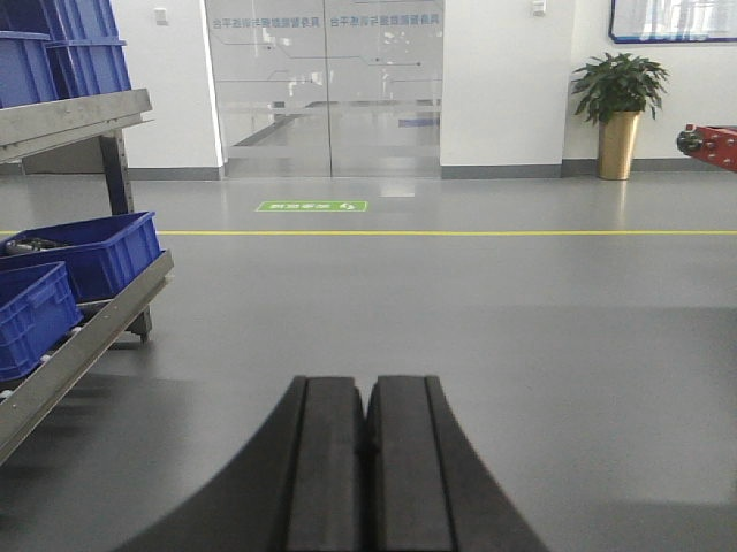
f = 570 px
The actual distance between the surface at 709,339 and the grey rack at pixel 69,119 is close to 2.1 m.
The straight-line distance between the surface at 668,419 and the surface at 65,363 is 1.6 m.
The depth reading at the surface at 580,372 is 1.8 m.
